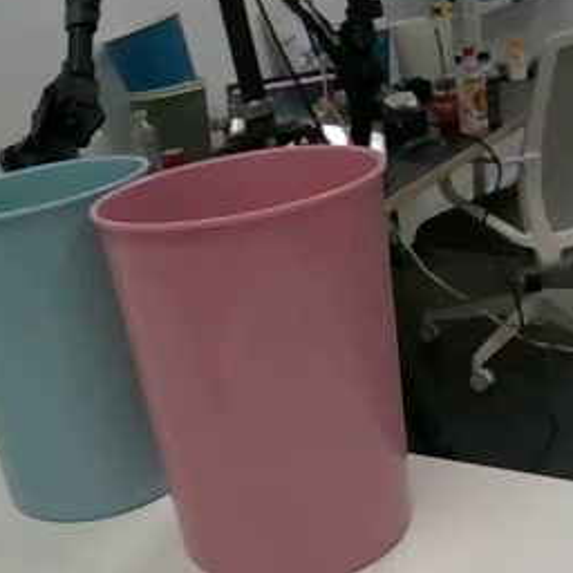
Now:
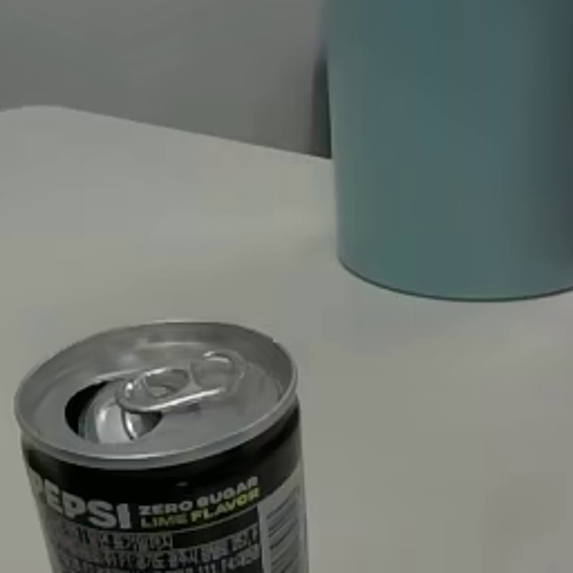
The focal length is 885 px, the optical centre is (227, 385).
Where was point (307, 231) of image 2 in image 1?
out of view
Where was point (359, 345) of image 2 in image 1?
[3, 572]
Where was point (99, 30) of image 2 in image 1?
out of view
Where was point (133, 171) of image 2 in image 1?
out of view
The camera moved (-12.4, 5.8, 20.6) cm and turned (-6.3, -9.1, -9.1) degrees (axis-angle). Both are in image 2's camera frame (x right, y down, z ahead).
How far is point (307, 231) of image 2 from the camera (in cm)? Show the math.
Match in image 1: out of view, so can't triangulate
Depth by eye ≈ 53.1 cm
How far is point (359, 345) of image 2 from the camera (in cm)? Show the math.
Match in image 1: (3, 572)
Lens distortion: small
With the camera's turn undone = (3, 572) rotated by (6.3, 9.1, 9.1) degrees = (132, 444)
Shift in x = 132 - 359 = -227 px
Pixels from centre = 132 - 227 = -95 px
Depth = (focal length * move right - pixels from centre * move ahead) / shift = (885 * (-12.4) - (-95) * 20.6) / (-227) = (-10974 - (-1957)) / (-227) = -9017 / (-227) = 39.7 cm
